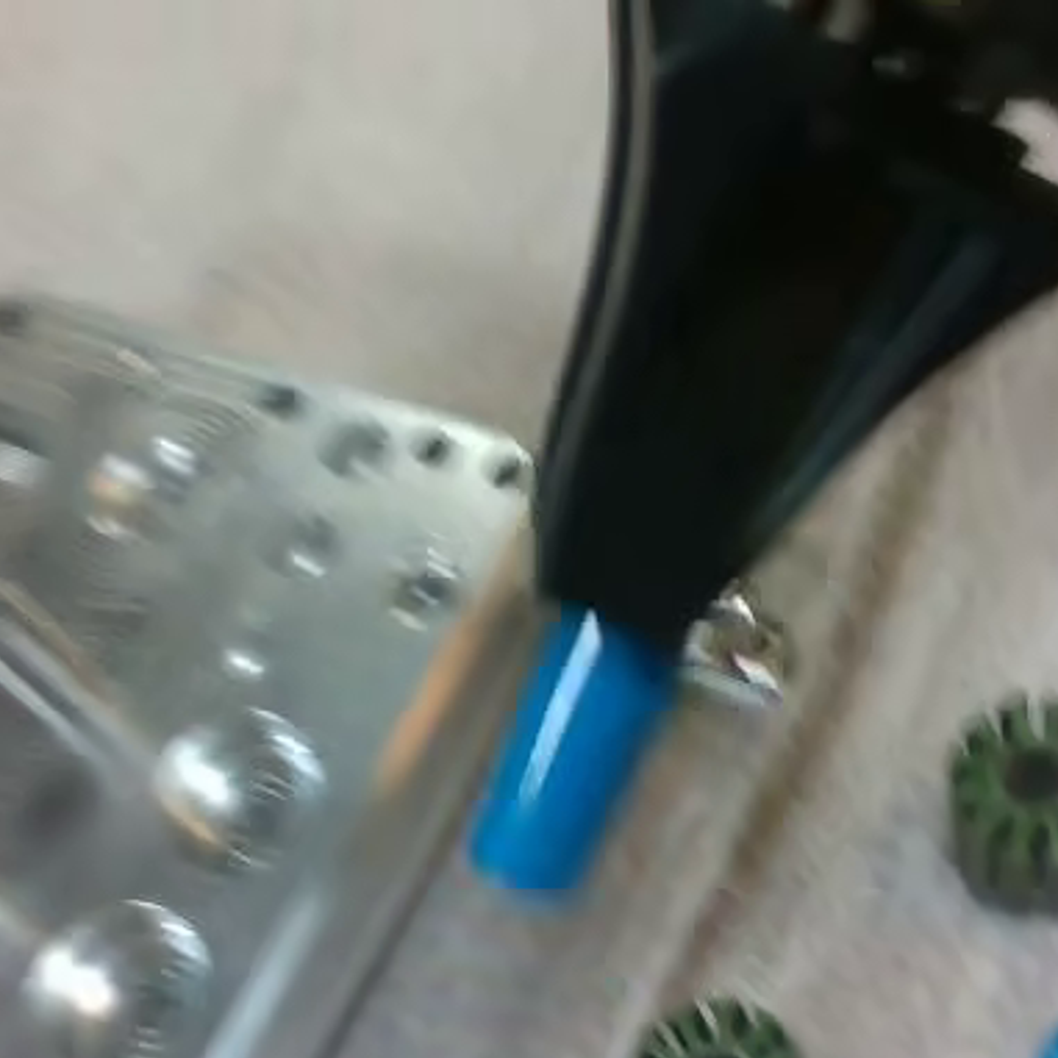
- held cylinder position in the image: (565,751)
